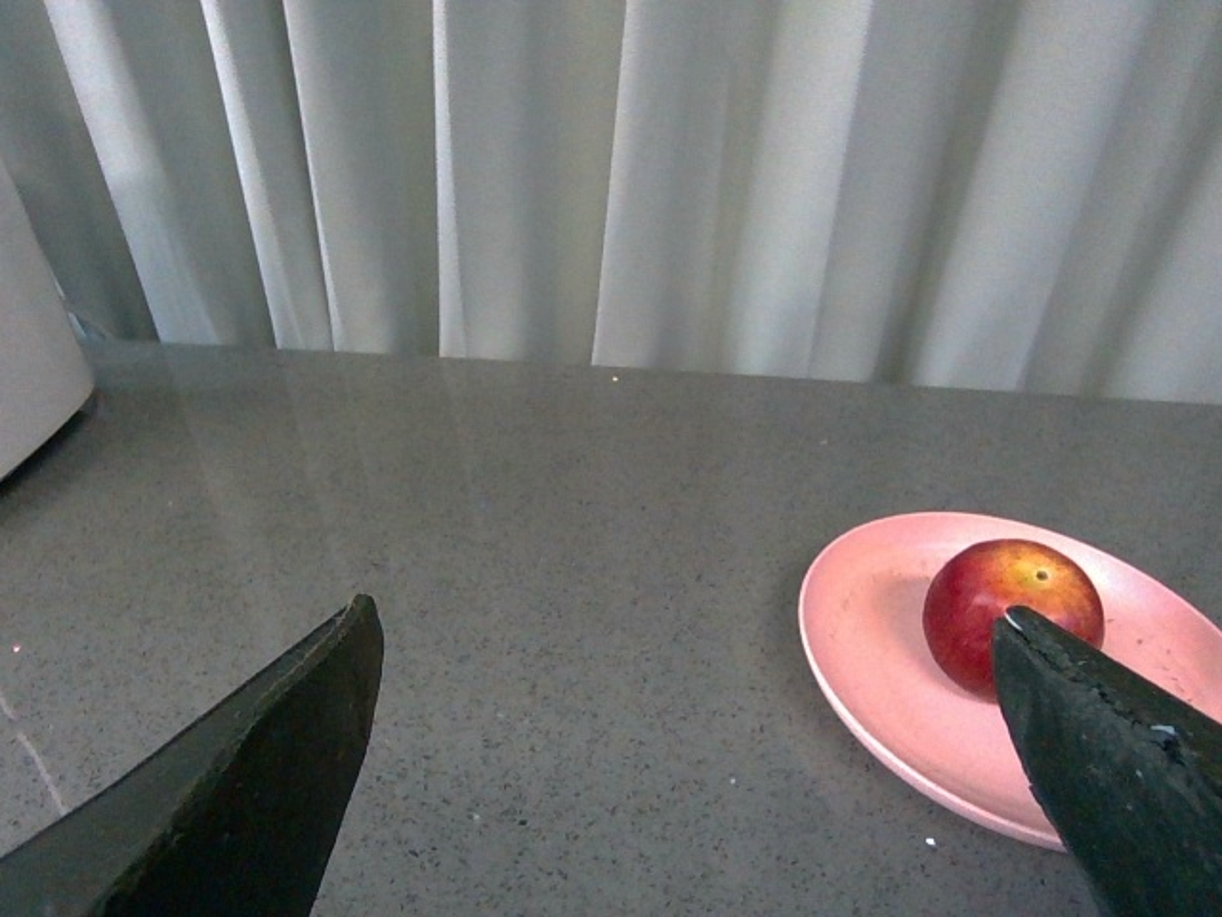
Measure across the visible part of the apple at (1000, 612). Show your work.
Actual span ≈ 7.9 cm
Edge pixels: (930, 647), (1083, 572)
Span in the image = √((1083 - 930)² + (647 - 572)²) = 170 px
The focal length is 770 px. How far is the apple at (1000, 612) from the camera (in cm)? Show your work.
Depth = focal length × actual span / span in the image = 770 × 7.9 / 170 = 35.8 cm
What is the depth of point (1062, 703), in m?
0.085
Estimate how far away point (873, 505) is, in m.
0.537
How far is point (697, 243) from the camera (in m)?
0.669
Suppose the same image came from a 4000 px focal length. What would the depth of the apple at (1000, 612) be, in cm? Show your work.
Depth = focal length × actual span / span in the image = 4000 × 7.9 / 170 = 185.9 cm
